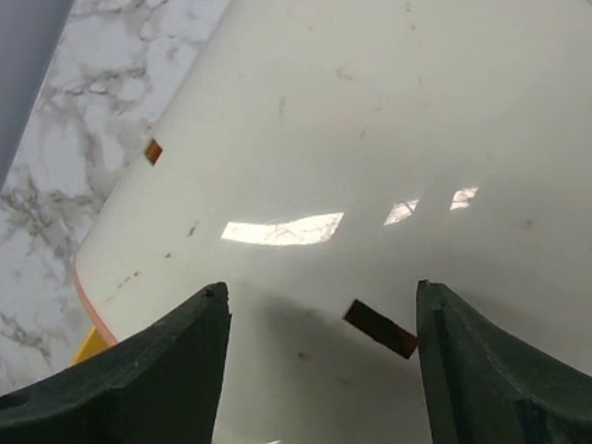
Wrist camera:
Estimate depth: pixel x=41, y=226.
~63.9 centimetres.

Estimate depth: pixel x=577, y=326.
~14.3 centimetres.

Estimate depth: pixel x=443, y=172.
~14.4 centimetres.

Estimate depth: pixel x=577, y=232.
~13.7 centimetres.

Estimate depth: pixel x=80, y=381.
~8.6 centimetres.

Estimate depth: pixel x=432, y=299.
~12.7 centimetres.

